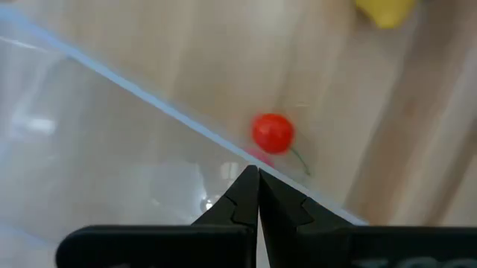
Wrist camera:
width (the small red berry near (273, 132)): 2.6 centimeters
estimated depth of the small red berry near (273, 132): 14.5 centimeters
